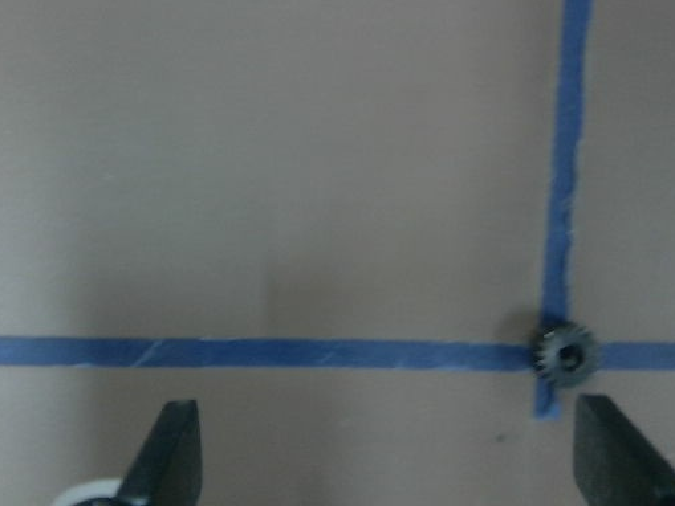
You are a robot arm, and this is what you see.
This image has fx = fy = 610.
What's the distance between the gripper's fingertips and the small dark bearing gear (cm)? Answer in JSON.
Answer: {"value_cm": 8.4}
